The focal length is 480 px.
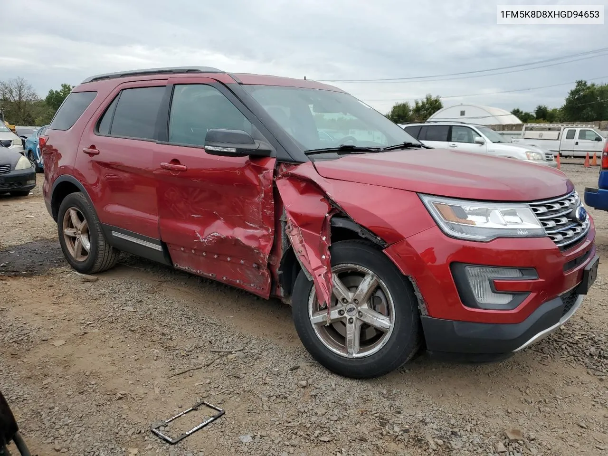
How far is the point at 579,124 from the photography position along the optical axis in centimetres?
3092

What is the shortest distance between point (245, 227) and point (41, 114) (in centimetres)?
6540

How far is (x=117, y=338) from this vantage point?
3459 millimetres

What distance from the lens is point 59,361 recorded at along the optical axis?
123 inches

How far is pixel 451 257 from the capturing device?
2.38 meters

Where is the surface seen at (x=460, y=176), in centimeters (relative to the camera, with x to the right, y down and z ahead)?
(83, -27, 257)

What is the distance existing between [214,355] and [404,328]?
1.34m

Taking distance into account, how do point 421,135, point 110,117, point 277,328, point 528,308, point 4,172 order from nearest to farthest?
point 528,308 → point 277,328 → point 110,117 → point 4,172 → point 421,135

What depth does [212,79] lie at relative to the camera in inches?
139

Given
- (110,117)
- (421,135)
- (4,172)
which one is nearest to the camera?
(110,117)

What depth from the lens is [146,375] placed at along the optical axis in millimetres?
2973

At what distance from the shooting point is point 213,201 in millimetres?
3354

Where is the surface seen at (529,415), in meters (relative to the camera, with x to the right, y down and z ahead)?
(1.19, 0.99, 2.56)

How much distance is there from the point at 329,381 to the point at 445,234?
1.14 metres

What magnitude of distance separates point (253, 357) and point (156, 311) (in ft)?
3.85

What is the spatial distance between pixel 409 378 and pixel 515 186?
1284mm

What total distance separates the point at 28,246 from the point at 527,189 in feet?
18.6

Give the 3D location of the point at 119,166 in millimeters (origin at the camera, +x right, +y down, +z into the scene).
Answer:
(-1548, -516, 4055)

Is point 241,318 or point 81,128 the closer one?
point 241,318

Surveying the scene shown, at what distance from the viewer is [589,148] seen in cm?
2294

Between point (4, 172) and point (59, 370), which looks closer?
point (59, 370)

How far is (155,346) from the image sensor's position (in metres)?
3.34

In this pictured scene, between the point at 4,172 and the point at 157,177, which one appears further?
the point at 4,172
